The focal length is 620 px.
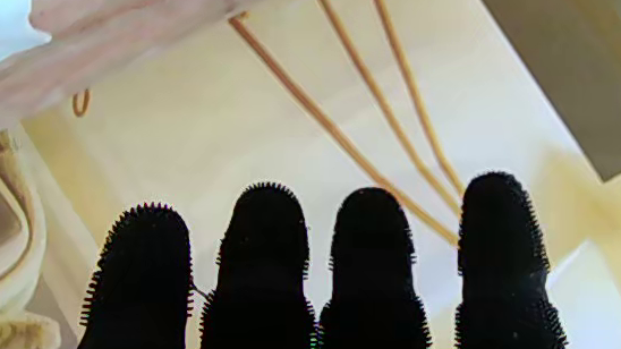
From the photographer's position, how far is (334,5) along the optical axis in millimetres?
683

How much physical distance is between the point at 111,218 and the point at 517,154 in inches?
17.81

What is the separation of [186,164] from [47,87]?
165 millimetres

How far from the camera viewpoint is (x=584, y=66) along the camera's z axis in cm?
36.3

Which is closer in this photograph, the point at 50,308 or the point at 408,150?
the point at 50,308

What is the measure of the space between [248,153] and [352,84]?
139mm

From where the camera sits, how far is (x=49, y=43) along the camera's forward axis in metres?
0.414

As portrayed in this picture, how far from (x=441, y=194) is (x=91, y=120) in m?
0.372

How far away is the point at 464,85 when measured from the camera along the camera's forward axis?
2.351 feet

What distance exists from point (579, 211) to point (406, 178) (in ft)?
0.738

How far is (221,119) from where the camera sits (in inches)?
25.47

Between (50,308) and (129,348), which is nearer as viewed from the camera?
(129,348)

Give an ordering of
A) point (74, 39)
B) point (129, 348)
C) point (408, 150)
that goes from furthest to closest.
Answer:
point (408, 150) > point (74, 39) > point (129, 348)

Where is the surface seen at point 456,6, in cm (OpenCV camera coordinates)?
(17.5, -20.2, 71.9)

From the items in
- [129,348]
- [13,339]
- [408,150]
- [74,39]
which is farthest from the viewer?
[408,150]

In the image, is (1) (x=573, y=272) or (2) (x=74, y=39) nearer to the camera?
(2) (x=74, y=39)

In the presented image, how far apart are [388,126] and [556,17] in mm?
340

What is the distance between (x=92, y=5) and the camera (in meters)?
0.392

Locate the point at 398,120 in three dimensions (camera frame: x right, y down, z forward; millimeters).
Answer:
(101, -61, 695)

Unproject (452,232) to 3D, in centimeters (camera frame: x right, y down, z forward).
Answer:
(16.0, 6.5, 68.5)

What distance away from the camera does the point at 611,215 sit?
0.730 m

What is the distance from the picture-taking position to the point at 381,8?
0.695 metres

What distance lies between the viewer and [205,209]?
2.071 feet
